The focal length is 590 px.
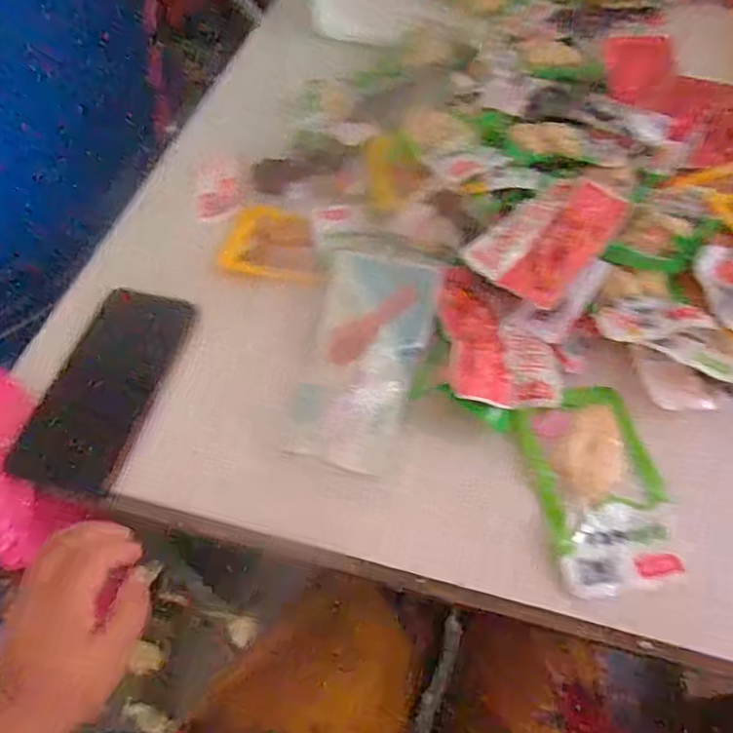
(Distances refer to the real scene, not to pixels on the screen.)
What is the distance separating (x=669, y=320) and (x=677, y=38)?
35.6 centimetres

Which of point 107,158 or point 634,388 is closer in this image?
point 634,388

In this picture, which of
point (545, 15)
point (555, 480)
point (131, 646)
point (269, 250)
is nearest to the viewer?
point (131, 646)

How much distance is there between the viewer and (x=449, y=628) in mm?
434

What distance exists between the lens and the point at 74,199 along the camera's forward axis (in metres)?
0.78

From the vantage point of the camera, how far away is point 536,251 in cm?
44.8

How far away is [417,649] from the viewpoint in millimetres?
426

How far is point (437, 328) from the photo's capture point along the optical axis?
1.430 ft

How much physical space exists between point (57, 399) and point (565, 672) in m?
0.41

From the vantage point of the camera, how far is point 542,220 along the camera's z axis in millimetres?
458

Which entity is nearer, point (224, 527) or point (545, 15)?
point (224, 527)

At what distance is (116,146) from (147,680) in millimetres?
681

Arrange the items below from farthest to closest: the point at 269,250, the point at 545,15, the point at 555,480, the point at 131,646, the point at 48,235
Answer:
the point at 48,235
the point at 545,15
the point at 269,250
the point at 555,480
the point at 131,646

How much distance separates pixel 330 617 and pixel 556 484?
184mm

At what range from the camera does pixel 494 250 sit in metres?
0.45

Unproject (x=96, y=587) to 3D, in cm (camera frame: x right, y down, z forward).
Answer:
(-15.5, 12.6, 33.8)

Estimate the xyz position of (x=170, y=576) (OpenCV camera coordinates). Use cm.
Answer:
(-12.0, 12.8, 36.1)

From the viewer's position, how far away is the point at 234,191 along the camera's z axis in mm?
536

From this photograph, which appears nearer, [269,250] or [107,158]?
[269,250]

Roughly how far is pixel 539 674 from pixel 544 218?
33.4 centimetres

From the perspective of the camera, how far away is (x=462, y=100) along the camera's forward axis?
54.9 cm

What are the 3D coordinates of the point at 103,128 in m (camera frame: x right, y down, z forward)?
(-0.340, -0.309, 0.766)

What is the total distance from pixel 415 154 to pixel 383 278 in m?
0.12
